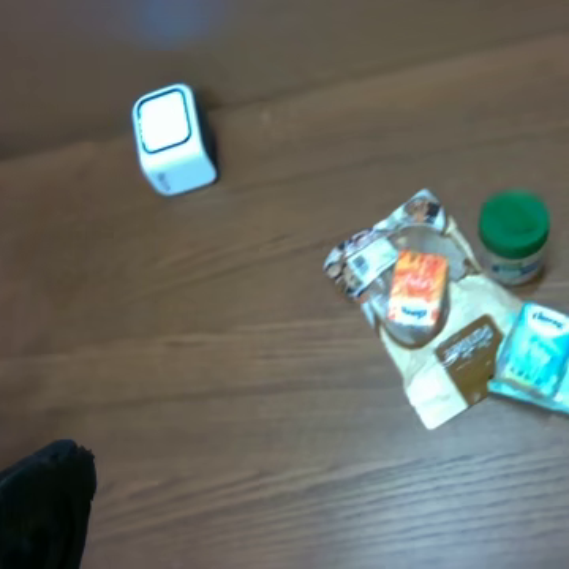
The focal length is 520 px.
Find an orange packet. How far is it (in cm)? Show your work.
Position in the image: (421, 267)
Edges: (412, 324), (424, 253)
Apparent size = √((424 - 412)² + (324 - 253)²) = 72 px
Real size ≈ 7.4 cm
Distance = focal length × real size / apparent size = 520 × 7.4 / 72 = 53.4 cm
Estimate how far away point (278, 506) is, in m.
0.503
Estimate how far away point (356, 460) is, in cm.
50.3
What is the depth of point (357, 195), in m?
0.647
